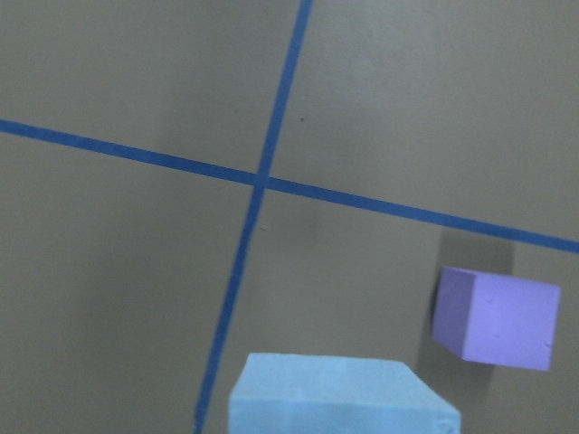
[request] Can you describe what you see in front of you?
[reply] A light blue block and a purple block sit on a grey surface marked with two crossing dark blue lines.
[request] Can you estimate how far the purple block near column 497, row 316 is from the blue block near column 339, row 398?
[reply] 8.3 inches
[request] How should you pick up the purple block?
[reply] Line your gripper up with two opposite flat sides and close it gently.
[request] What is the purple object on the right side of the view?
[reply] A purple block
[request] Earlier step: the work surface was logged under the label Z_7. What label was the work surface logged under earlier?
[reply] Z_7
